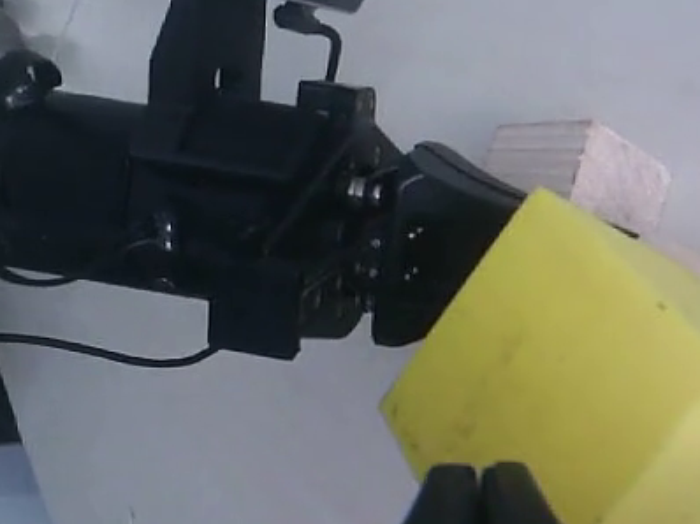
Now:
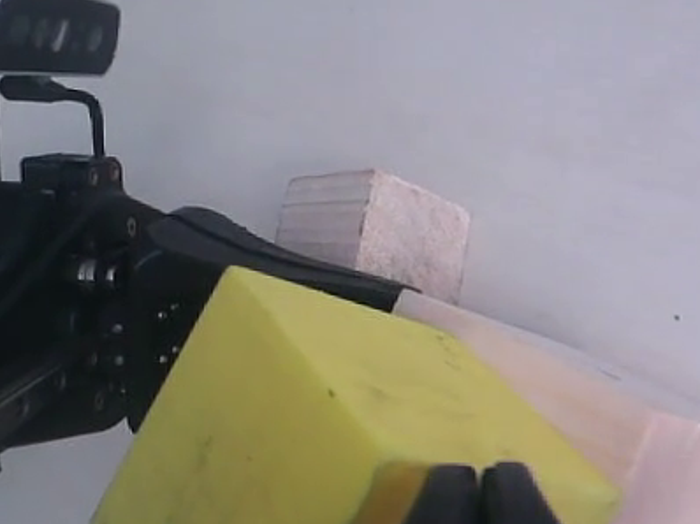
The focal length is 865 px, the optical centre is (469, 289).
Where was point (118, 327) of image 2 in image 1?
[377, 242]
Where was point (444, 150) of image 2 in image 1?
[644, 108]
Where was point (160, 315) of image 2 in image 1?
[410, 236]
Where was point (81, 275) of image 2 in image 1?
[351, 190]
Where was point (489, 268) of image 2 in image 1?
[687, 226]
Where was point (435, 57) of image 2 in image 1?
[640, 16]
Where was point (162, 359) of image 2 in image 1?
[407, 277]
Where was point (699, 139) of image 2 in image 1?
out of view
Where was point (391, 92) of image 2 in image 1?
[589, 49]
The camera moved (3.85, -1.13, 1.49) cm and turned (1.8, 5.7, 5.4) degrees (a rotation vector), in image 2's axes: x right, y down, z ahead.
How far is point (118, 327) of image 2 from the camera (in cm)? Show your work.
Same point in image 1: (377, 242)
Lens distortion: small
With the camera's turn undone = (377, 242) rotated by (-1.8, -5.7, -5.4) degrees = (286, 282)
Shift in x = 286 − 118 = 168 px
Pixels from centre = 286 − 469 = -183 px
Depth = (focal length × move right − pixels from centre × move ahead) ÷ shift = (865 × 3.85 − (-183) × 1.49) ÷ 168 = (3330.25 − (-272.67)) ÷ 168 = 3602.92 ÷ 168 = 21.4 cm
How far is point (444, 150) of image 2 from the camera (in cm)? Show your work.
Same point in image 1: (644, 108)
Lens distortion: small
With the camera's turn undone = (644, 108) rotated by (-1.8, -5.7, -5.4) degrees = (539, 127)
Shift in x = 539 − 444 = 95 px
Pixels from centre = 539 − 469 = 70 px
Depth = (focal length × move right − pixels from centre × move ahead) ÷ shift = (865 × 3.85 − 70 × 1.49) ÷ 95 = (3330.25 − 104.3) ÷ 95 = 3225.95 ÷ 95 = 34.0 cm
